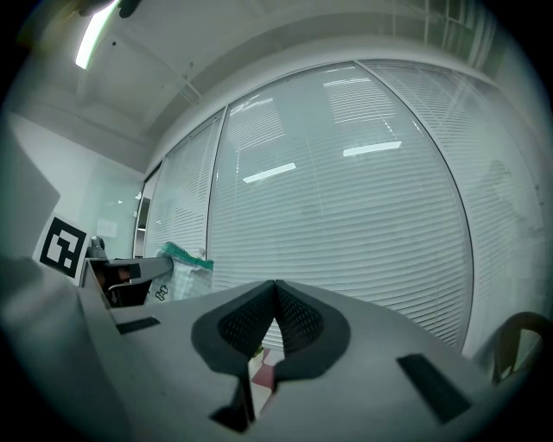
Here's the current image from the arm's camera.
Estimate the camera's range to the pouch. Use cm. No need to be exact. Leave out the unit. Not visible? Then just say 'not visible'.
17
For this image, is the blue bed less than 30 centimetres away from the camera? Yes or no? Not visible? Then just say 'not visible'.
not visible
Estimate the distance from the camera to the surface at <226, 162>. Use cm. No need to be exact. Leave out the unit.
69
